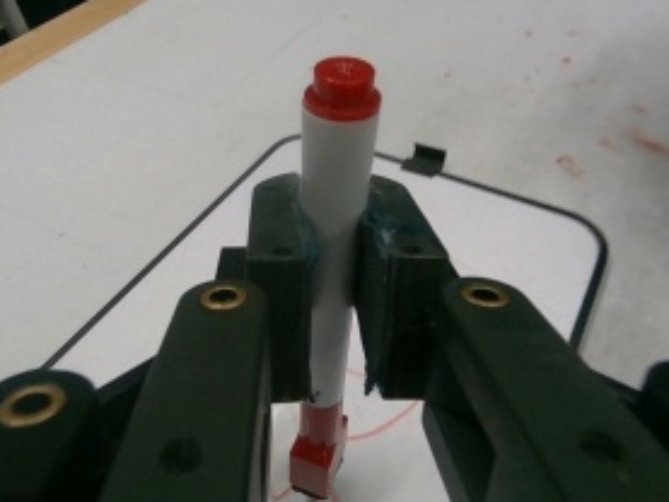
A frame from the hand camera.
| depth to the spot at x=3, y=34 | 146 cm. |
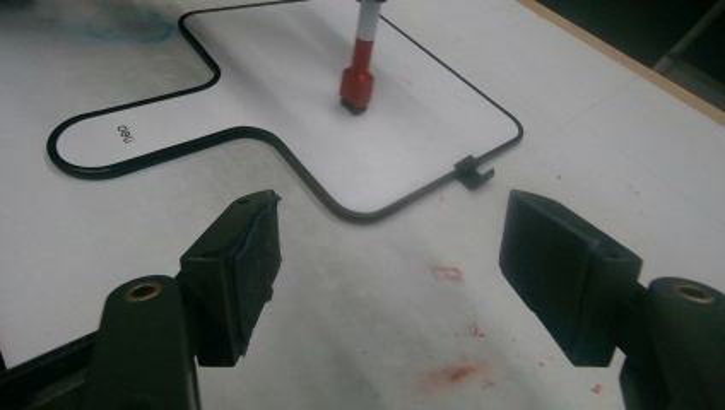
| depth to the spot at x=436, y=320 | 16 cm. |
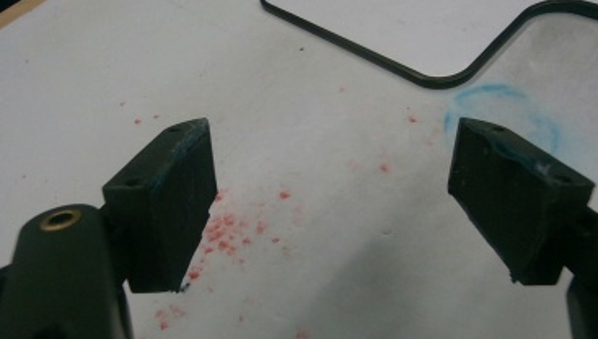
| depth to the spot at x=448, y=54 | 17 cm. |
